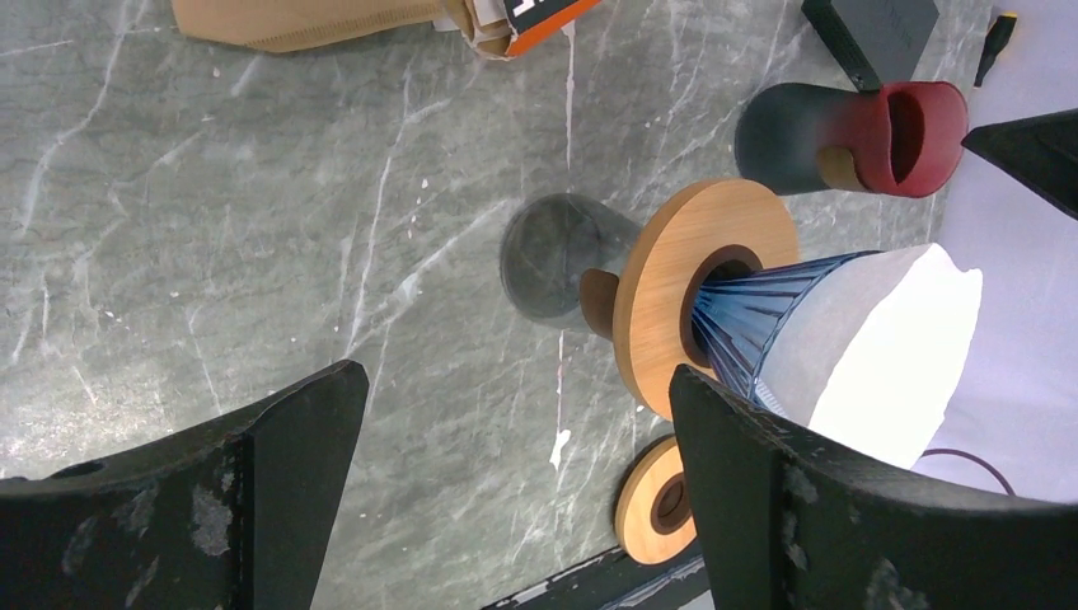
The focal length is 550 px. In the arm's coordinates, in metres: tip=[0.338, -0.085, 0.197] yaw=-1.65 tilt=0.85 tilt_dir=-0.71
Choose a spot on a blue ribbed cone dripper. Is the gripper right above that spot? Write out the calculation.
Blue ribbed cone dripper: pixel (743, 308)
Where the gripper would land: (337, 272)
Gap right in the image ≈ 0.117 m
Gap up in the image ≈ 0.000 m
Image right, in the arm's axes = (cos(yaw), sin(yaw)) = (cos(-1.65), sin(-1.65)) = (-0.079, -0.997)
Image up, in the arm's axes = (-sin(yaw), cos(yaw)) = (0.997, -0.079)
Move = gap right · image right + gap up · image up = 0.117 · (-0.079, -0.997) + 0.000 · (0.997, -0.079) = (-0.009, -0.117) m
Target = tip + move = (0.338, -0.085) + (-0.009, -0.117) = (0.329, -0.202) m
Length of the move = √((-0.009)² + (-0.117)²) = 0.117 m
Lined up (within 0.02 m)? 0.117 ≥ 0.02, so no
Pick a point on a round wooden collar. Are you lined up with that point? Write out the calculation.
Round wooden collar: pixel (723, 216)
Where the gripper would land: (337, 272)
Gap right in the image ≈ 0.136 m
Gap up in the image ≈ 0.036 m
Image right, in the arm's axes = (cos(yaw), sin(yaw)) = (cos(-1.65), sin(-1.65)) = (-0.079, -0.997)
Image up, in the arm's axes = (-sin(yaw), cos(yaw)) = (0.997, -0.079)
Move = gap right · image right + gap up · image up = 0.136 · (-0.079, -0.997) + 0.036 · (0.997, -0.079) = (0.025, -0.138) m
Target = tip + move = (0.338, -0.085) + (0.025, -0.138) = (0.363, -0.223) m
Length of the move = √(0.025² + (-0.138)²) = 0.140 m
Lined up (within 0.02 m)? 0.140 ≥ 0.02, so no
